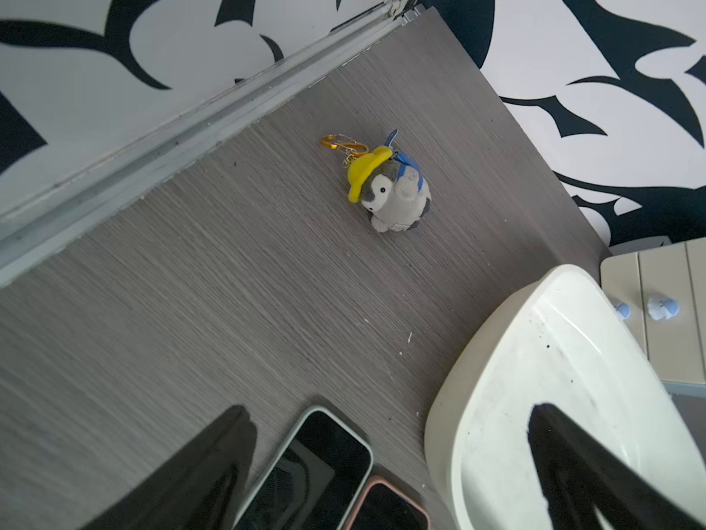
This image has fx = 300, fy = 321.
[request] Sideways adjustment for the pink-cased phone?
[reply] Left 0.005 m
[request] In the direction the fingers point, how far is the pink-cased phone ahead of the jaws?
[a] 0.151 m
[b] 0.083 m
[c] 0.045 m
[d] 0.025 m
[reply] b
